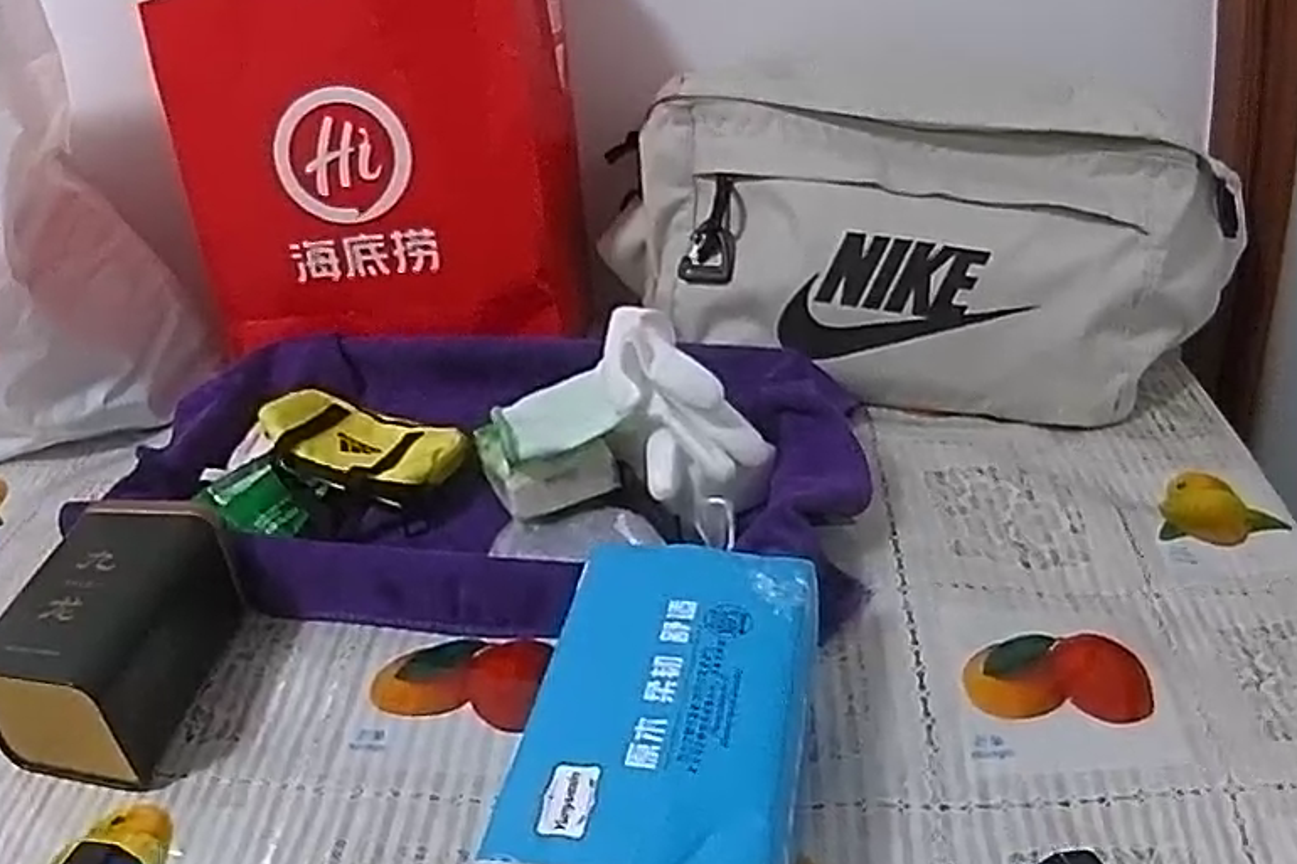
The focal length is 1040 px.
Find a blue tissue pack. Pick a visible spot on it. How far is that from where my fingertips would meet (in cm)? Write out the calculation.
Where the fingertips would meet: at (594, 845), depth ≈ 12.9 cm
Blue tissue pack: at (644, 824), depth ≈ 29.3 cm
Ahead = object depth - fingertip depth = 29.3 - 12.9 = 16.4 cm
Right of the fingertips ≈ 1.6 cm
Down from the fingertips ≈ 4.0 cm
Distance = √(ahead² + right² + down²) = √(16.4² + 1.6² + 4.0²) = 17.0 cm
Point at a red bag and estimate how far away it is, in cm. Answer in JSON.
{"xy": [373, 110], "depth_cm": 53.7}
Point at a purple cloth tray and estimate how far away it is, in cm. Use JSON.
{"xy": [418, 580], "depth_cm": 44.7}
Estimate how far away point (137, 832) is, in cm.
37.9
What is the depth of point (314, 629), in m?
0.466
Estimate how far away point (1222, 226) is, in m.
0.552
